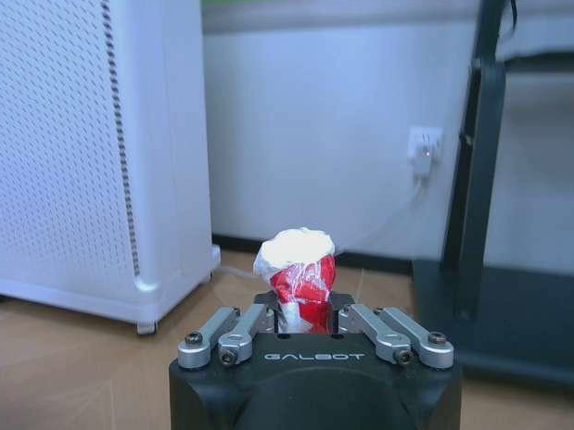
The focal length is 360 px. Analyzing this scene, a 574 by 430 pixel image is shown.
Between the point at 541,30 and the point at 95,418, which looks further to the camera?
the point at 541,30

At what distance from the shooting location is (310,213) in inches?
44.46

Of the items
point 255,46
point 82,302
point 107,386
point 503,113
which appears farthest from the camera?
point 255,46

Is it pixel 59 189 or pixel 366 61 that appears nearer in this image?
pixel 59 189

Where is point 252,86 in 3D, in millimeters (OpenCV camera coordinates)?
(-101, -377, 1069)

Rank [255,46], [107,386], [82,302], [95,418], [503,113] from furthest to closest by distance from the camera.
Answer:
[255,46]
[503,113]
[82,302]
[107,386]
[95,418]

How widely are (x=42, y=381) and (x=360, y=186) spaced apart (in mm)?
872

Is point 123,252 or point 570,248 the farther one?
point 570,248

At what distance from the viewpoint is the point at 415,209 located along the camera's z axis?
103.1cm

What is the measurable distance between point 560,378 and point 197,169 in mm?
811

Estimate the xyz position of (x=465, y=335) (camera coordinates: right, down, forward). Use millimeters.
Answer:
(341, 230, 687)

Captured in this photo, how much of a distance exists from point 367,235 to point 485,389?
0.514m

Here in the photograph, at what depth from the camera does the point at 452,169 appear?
971 millimetres

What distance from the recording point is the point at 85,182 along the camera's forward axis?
0.683 metres

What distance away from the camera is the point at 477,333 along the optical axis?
69.4 cm

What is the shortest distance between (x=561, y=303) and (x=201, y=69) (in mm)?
963

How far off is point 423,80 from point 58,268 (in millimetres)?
974

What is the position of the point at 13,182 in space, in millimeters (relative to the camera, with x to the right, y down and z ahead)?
(-565, -68, 740)

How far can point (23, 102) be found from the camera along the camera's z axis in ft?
2.211

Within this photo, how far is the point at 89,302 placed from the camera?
30.27 inches

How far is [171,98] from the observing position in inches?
28.59

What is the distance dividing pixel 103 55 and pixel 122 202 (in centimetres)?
25.4

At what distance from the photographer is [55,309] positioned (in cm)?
89.5
